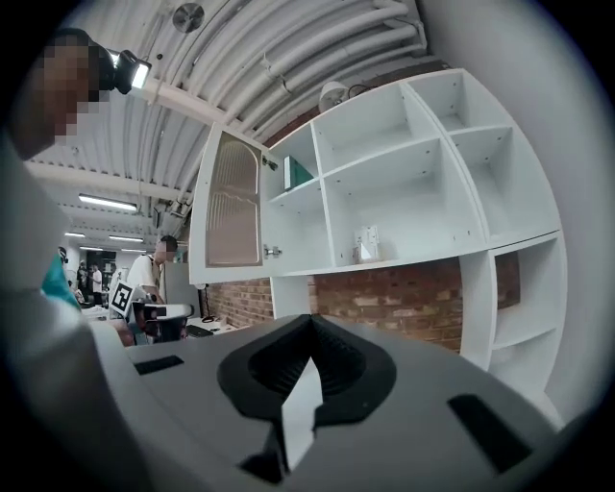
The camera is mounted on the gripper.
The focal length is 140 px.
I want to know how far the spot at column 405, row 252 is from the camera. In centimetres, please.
Roughly 51.3 cm.
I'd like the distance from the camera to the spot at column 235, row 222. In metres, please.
Its depth is about 0.486 m.
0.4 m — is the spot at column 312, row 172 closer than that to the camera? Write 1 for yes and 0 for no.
0
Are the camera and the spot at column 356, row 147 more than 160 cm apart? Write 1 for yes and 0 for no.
0
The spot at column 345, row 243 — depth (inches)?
20.4 in or so.
